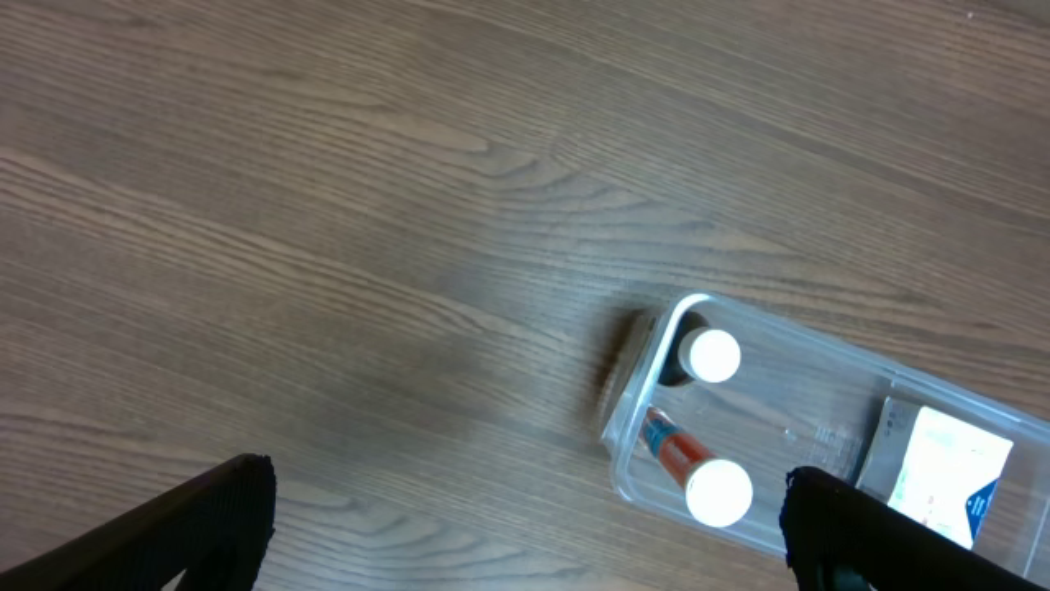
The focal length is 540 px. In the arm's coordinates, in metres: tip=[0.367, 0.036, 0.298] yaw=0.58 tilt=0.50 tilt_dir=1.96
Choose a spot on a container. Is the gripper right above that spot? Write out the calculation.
Container: at (789, 416)
Spot straight below the gripper: (482, 354)
Error right in the picture ≈ 0.243 m
Error up in the picture ≈ -0.047 m
Picture right, in the arm's axes = (cos(yaw), sin(yaw)) = (cos(0.58), sin(0.58)) = (0.836, 0.548)
Picture up, in the arm's axes = (-sin(yaw), cos(yaw)) = (-0.548, 0.836)
Move = error right * picture right + error up * picture up = 0.243 * (0.836, 0.548) + (-0.047) * (-0.548, 0.836) = (0.229, 0.094) m
New position = tip + move = (0.367, 0.036) + (0.229, 0.094) = (0.596, 0.130) m
Length of the move = sqrt(0.229^2 + 0.094^2) = 0.248 m
Lined up (within 0.02 m)? 0.248 >= 0.02, so no
